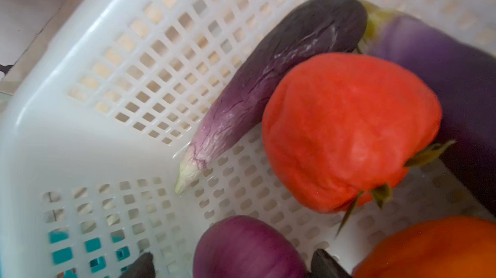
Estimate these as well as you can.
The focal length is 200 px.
**Question:** Using clock directions with 12 straight ahead, is the purple eggplant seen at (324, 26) nearer 3 o'clock or 9 o'clock for someone in front of the camera facing it?
**Answer:** 9 o'clock

**Question:** Bucketing x into two bins where bin 0 is the left half, which does the purple eggplant fall in, column 0 or column 1?
**Answer:** column 1

